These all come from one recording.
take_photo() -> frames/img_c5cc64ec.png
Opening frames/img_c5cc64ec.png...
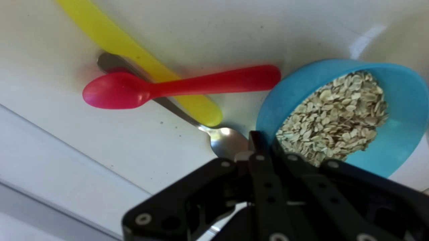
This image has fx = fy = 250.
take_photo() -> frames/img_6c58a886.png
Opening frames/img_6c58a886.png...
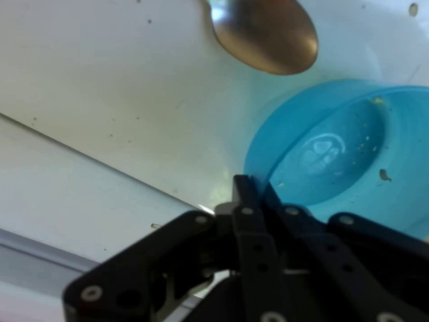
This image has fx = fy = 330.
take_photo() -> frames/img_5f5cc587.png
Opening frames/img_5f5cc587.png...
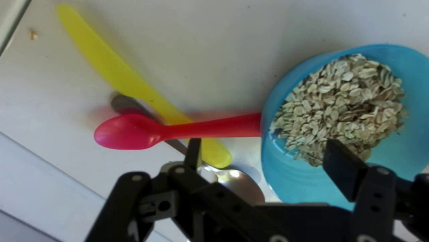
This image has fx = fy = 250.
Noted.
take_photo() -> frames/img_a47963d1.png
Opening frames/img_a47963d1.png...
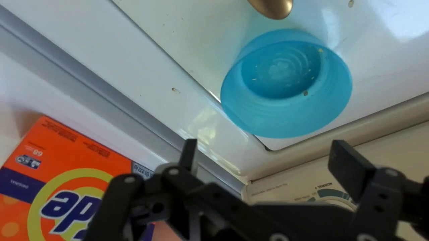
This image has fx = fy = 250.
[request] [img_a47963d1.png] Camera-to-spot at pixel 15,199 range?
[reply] Maybe 11.3 inches.
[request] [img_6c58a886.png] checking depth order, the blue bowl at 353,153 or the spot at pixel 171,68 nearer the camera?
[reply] It's the spot at pixel 171,68.
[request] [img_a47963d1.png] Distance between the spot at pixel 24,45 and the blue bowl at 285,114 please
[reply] About 12.9 inches.
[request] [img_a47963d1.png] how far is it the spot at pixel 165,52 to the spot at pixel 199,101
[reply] My estimate is 2.9 inches.
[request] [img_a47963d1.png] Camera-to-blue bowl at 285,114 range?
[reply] About 11.7 inches from the camera.
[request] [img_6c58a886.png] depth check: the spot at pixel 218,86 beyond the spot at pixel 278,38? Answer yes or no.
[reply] yes
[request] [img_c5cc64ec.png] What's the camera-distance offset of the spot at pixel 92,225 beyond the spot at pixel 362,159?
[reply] The gap is 6.2 inches.
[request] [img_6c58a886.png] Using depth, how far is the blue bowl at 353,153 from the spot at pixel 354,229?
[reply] That's roughly 4.1 inches.
